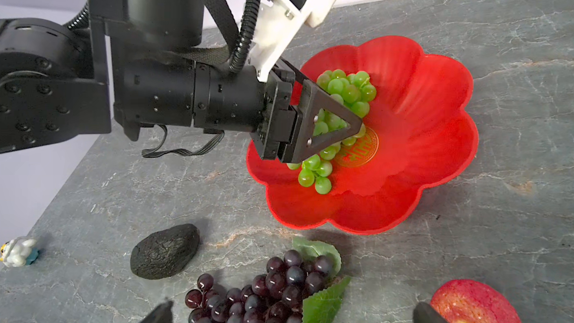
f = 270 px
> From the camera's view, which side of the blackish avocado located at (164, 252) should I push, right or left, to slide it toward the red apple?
left
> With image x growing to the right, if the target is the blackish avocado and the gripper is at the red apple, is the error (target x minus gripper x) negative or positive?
negative
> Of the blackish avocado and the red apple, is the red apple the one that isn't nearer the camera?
no
